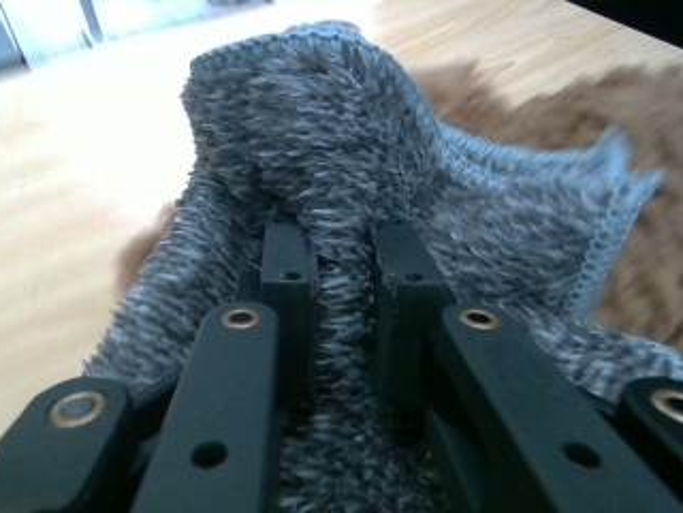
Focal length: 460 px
pixel column 71, row 148 depth beyond the grey garment located at column 334, row 118 ... 8 inches
closest to lens, pixel column 423, row 325 or pixel column 62, row 246 ... pixel column 423, row 325
viewer distance to pixel column 167, row 402 ... 3 inches
pixel column 250, row 180 z distance from camera ... 4 inches
estimated depth of pixel column 1, row 287 ... 9 inches
lens-to-pixel column 107, row 148 distance ... 12 inches
pixel column 71, row 148 to the grey garment located at column 334, row 118 dist ... 11 inches
